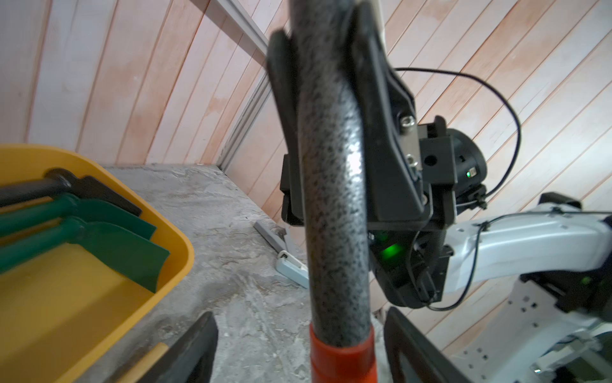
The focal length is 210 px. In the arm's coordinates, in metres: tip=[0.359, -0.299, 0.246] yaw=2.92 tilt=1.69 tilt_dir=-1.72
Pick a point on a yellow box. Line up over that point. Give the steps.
Yellow box: pixel (71, 305)
Going straight down, the gripper lands: below the picture
Offset right in the picture: about -0.149 m
Offset up in the picture: about 0.108 m
Picture right, in the arm's axes = (cos(yaw), sin(yaw)) = (cos(2.92), sin(2.92)) = (-0.976, 0.220)
Picture up, in the arm's axes = (-sin(yaw), cos(yaw)) = (-0.220, -0.976)
Move = offset right * picture right + offset up * picture up = -0.149 * (-0.976, 0.220) + 0.108 * (-0.220, -0.976) = (0.122, -0.138) m
New position = tip + move = (0.359, -0.299) + (0.122, -0.138) = (0.481, -0.437) m
Length of the move = sqrt(0.122^2 + (-0.138)^2) = 0.184 m
Lined up before the move (within 0.02 m)? 0.184 >= 0.02, so no
